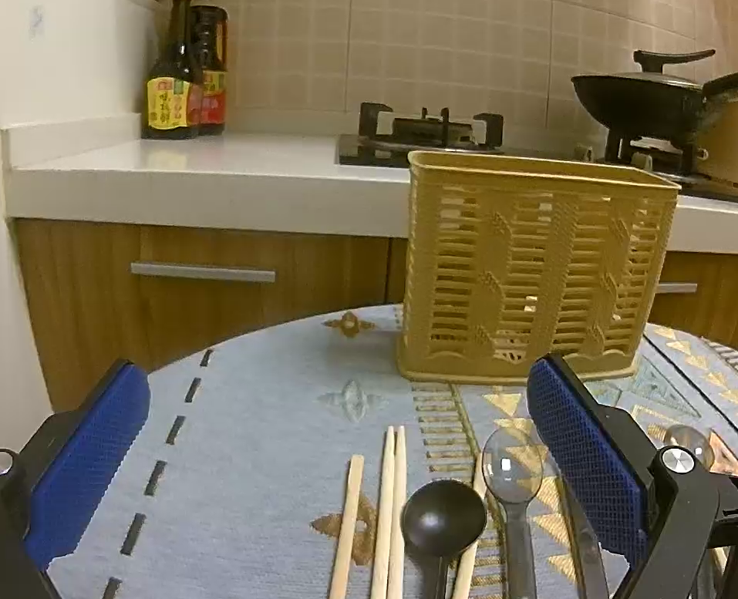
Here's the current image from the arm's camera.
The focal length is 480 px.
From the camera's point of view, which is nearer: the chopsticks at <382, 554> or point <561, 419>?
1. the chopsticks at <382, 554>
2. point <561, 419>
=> 2
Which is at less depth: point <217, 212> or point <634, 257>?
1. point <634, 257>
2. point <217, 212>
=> 1
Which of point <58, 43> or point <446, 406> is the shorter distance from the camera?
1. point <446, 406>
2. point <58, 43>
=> 1
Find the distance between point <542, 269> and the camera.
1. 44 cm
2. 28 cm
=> 2
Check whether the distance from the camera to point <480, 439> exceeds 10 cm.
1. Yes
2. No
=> 1
